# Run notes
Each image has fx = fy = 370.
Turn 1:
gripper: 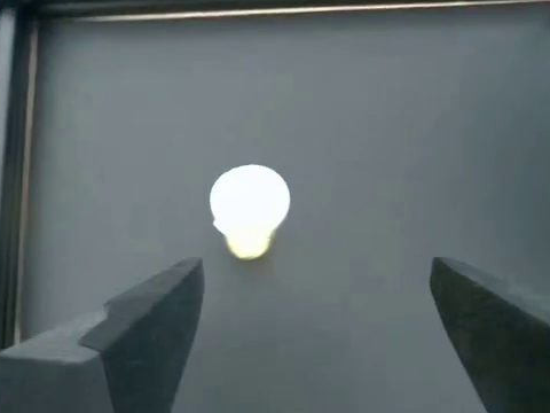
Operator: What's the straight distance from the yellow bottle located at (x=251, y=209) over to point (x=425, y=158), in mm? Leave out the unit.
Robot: 129
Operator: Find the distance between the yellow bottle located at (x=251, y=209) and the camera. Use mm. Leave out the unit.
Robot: 140
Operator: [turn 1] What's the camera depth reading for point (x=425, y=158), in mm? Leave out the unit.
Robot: 219
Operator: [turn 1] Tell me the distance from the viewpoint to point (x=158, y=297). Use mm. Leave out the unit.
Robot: 78
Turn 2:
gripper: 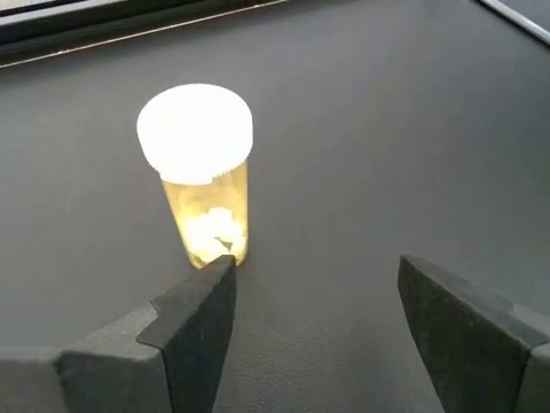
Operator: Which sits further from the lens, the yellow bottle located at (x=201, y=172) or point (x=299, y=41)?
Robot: point (x=299, y=41)
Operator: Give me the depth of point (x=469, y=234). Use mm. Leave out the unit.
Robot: 150
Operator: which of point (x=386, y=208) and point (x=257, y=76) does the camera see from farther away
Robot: point (x=257, y=76)
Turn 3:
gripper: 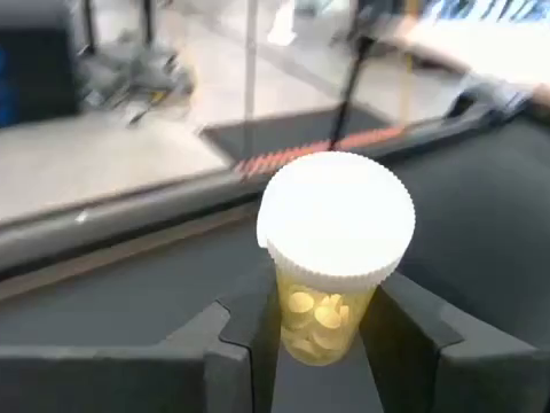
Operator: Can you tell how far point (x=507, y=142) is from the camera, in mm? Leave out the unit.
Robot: 566
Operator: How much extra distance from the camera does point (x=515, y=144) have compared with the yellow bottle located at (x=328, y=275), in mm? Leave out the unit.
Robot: 504
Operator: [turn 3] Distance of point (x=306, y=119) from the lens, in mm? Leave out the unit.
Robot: 2713
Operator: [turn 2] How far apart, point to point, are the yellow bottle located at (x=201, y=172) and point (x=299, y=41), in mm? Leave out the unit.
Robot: 164
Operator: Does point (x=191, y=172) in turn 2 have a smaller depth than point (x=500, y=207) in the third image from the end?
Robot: yep
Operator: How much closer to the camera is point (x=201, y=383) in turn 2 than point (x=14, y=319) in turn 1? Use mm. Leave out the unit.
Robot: 90
